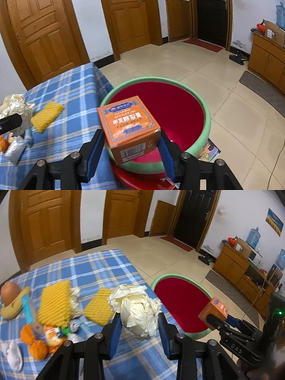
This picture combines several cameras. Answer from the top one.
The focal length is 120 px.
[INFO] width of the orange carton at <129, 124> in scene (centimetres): 4
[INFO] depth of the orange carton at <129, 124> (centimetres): 10
